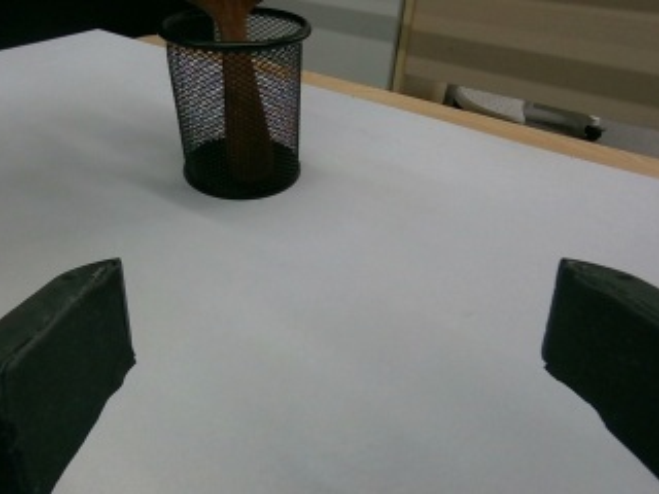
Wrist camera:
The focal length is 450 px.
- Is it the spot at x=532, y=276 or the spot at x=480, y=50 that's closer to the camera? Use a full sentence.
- Checking the spot at x=532, y=276 against the spot at x=480, y=50, the one with less depth is the spot at x=532, y=276.
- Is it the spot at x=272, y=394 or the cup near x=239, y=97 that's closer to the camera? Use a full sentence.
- Checking the spot at x=272, y=394 against the cup near x=239, y=97, the one with less depth is the spot at x=272, y=394.
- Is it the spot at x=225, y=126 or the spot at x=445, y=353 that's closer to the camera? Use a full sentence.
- Checking the spot at x=225, y=126 against the spot at x=445, y=353, the one with less depth is the spot at x=445, y=353.
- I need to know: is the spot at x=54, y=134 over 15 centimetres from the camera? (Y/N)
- Y
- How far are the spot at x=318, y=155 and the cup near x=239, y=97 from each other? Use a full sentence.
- The estimated distance from the cup near x=239, y=97 to the spot at x=318, y=155 is 10.6 centimetres.
